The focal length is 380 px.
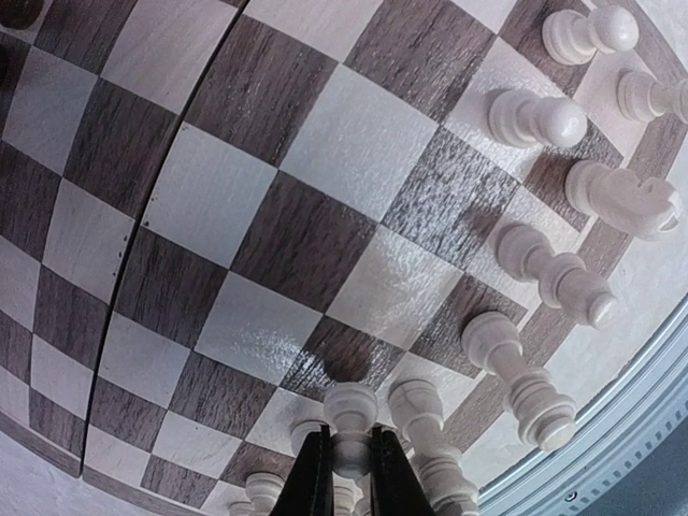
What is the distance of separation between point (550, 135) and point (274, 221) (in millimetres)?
70

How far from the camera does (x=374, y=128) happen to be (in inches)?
3.57

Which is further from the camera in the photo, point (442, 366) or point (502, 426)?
point (502, 426)

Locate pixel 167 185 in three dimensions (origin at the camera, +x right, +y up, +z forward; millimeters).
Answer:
(-46, 19, 91)

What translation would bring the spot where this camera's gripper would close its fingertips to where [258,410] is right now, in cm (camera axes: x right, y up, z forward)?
(-3.1, -0.1, 2.5)

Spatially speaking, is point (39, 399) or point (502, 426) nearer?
point (39, 399)

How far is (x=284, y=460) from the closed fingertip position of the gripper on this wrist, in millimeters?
51

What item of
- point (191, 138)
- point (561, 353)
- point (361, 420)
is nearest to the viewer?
point (191, 138)

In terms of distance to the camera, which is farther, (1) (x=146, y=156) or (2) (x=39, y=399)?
(2) (x=39, y=399)

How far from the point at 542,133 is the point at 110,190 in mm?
109

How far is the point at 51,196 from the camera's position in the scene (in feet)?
0.288

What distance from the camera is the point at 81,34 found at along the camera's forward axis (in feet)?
0.240

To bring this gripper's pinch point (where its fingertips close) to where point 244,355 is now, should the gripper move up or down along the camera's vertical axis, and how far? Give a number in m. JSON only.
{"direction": "up", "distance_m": 0.021}

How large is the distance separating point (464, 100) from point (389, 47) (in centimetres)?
2.4

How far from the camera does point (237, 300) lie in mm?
104

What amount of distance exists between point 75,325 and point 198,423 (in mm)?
55

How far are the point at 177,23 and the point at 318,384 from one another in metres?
0.113

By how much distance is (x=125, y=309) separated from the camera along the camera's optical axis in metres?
0.102

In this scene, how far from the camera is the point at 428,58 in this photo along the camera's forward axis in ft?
0.279

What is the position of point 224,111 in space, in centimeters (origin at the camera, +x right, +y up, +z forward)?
(-3.0, 3.6, 8.6)

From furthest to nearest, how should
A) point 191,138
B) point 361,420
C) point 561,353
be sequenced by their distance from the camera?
point 561,353, point 361,420, point 191,138

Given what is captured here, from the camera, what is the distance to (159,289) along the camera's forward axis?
0.101 meters

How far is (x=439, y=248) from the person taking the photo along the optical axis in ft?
0.341

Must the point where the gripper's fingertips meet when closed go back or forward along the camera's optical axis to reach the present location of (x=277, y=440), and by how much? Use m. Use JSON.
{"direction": "forward", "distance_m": 0.031}

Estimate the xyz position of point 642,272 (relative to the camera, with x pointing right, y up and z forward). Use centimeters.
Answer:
(14.4, -0.7, 14.5)

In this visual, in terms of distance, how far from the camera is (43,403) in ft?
0.375

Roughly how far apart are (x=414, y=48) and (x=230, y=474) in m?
0.161
